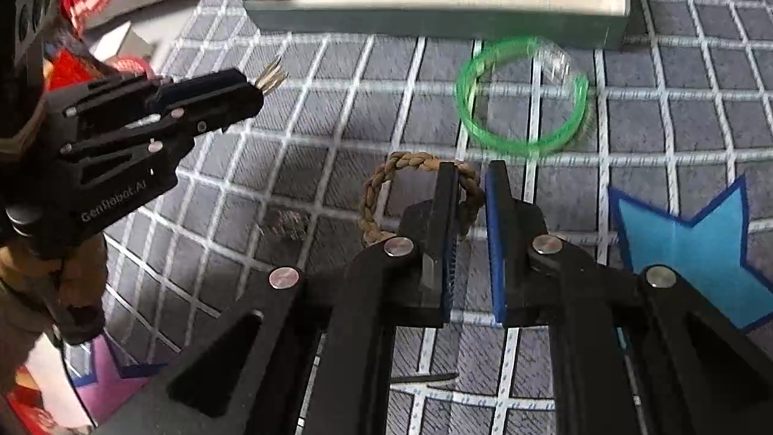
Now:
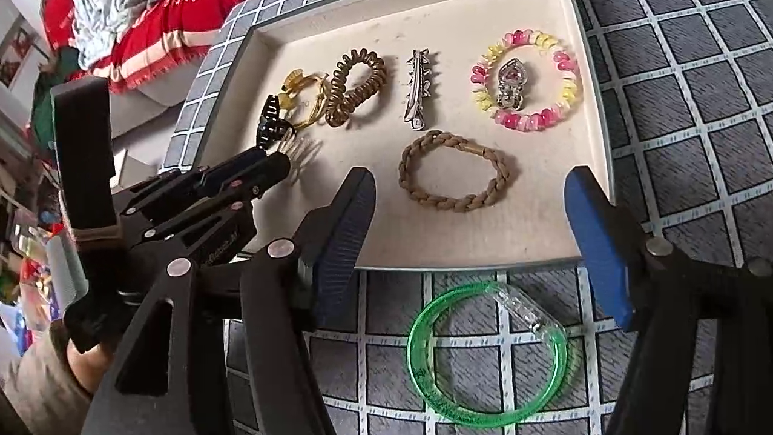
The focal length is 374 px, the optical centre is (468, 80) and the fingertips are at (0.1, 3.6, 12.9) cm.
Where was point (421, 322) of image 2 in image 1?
[467, 69]
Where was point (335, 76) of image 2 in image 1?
out of view
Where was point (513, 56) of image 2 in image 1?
out of view
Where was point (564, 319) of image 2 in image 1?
[585, 71]
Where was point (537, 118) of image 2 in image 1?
out of view
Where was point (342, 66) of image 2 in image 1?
out of view
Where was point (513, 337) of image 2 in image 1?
[542, 90]
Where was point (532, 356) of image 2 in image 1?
[556, 107]
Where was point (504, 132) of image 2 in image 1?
out of view
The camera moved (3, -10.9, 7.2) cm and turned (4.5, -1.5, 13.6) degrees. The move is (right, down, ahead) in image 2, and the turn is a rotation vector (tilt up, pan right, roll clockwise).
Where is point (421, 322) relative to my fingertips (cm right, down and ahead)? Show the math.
In image 1: (467, 69)
Lens distortion: too large to triangulate
Depth by eye ≈ 14.9 cm
Right of the camera ≈ -2.2 cm
Down from the camera ≈ 11.4 cm
From the fingertips = (right, down, depth) - fingertips = (-2.2, 11.4, 14.9) - (0.1, 3.6, 12.9) = (-2.3, 7.8, 2.0) cm
Between the fingers? no
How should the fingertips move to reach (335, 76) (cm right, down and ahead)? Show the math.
In image 1: out of view, so can't triangulate
Depth by eye ≈ 25.2 cm
Right of the camera ≈ -9.3 cm
Down from the camera ≈ -0.3 cm
From the fingertips = (right, down, depth) - fingertips = (-9.3, -0.3, 25.2) - (0.1, 3.6, 12.9) = (-9.4, -3.9, 12.3) cm
Between the fingers? no
